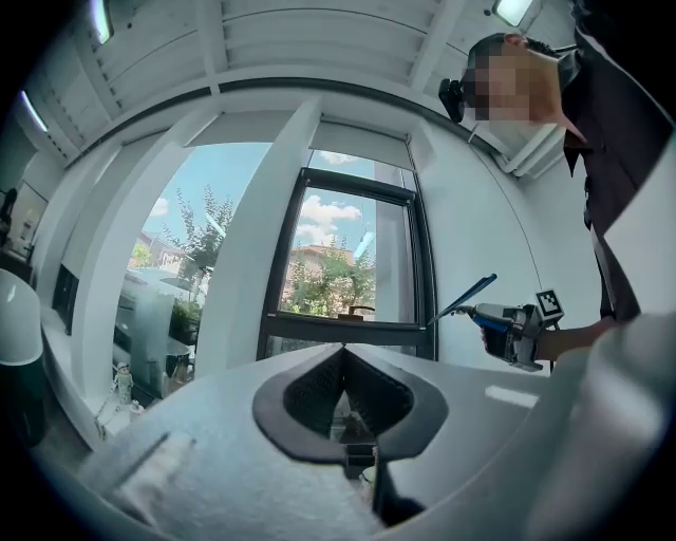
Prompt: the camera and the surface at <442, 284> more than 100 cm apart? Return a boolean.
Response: false

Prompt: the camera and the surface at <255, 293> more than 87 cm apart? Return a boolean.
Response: false

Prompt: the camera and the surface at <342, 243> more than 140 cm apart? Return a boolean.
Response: false

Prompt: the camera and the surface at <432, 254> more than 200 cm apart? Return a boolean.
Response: false

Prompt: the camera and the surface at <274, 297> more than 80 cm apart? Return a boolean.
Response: false

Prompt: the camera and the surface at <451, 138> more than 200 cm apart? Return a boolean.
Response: false

